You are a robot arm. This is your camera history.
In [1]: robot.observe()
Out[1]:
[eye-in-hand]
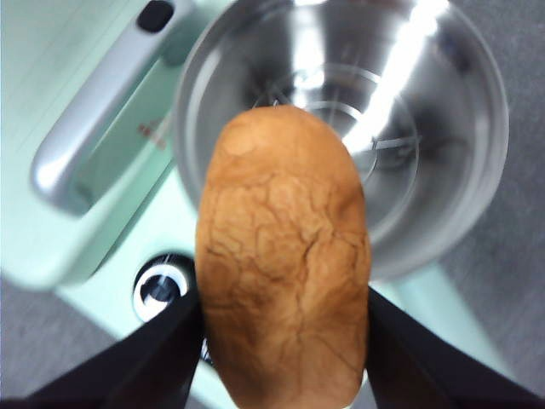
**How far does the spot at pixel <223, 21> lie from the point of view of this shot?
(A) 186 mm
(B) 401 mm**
(A)

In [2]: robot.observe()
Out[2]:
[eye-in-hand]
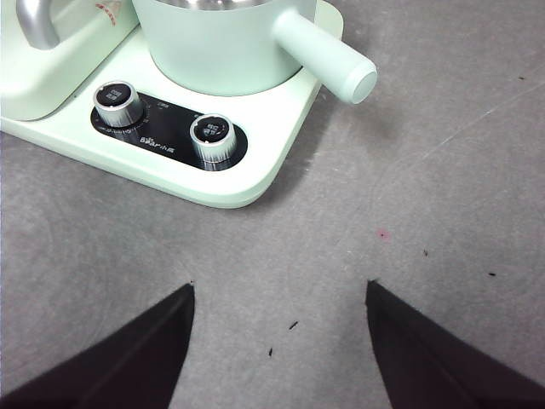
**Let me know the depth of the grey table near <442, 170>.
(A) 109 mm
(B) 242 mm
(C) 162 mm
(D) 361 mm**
(D)

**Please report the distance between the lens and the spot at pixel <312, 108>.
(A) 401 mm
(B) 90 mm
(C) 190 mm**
(A)

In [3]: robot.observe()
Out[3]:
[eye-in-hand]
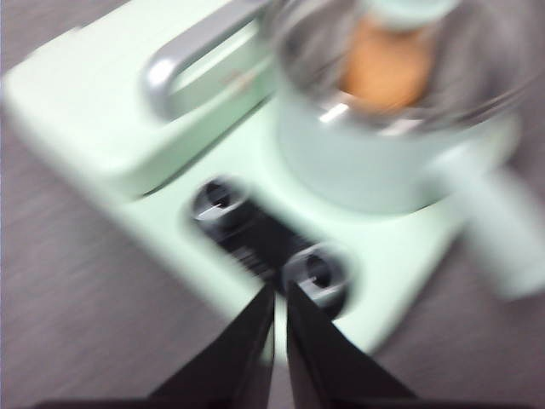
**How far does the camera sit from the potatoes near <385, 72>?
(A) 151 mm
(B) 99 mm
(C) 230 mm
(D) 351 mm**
(C)

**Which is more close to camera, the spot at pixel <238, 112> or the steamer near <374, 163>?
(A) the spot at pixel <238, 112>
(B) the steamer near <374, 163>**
(B)

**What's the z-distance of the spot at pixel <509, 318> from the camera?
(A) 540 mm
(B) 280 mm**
(B)

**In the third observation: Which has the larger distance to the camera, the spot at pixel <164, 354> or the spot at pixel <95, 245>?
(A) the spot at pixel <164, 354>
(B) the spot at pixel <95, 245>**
(B)

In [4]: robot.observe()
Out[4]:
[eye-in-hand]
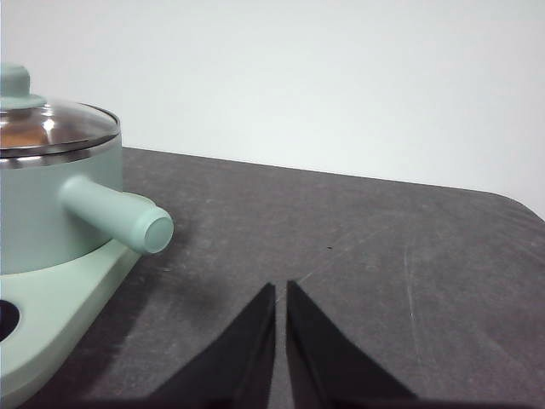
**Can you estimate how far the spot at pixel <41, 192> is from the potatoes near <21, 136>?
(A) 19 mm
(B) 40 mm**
(B)

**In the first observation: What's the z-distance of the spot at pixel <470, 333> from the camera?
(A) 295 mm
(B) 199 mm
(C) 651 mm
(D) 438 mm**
(A)

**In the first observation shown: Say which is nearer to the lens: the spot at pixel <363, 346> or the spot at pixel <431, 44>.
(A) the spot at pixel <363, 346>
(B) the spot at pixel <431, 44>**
(A)

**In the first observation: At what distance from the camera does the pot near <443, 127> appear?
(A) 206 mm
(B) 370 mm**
(A)

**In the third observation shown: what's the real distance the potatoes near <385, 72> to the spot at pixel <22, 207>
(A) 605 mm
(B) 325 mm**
(B)

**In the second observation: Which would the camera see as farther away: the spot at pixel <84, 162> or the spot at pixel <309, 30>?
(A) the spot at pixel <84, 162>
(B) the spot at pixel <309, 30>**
(A)

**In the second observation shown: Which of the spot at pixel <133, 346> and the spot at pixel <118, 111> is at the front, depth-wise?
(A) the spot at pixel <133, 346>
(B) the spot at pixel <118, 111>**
(A)

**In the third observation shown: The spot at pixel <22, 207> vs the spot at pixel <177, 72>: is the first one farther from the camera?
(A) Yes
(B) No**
(A)

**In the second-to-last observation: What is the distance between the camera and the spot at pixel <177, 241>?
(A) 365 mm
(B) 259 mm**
(B)

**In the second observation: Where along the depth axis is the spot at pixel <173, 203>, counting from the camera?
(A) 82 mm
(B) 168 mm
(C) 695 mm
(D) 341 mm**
(D)

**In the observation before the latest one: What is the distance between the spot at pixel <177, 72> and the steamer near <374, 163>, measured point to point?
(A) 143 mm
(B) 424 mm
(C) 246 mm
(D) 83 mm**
(A)

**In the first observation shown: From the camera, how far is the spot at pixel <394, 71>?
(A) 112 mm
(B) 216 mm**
(B)

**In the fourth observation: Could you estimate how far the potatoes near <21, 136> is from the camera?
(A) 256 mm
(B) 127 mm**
(A)

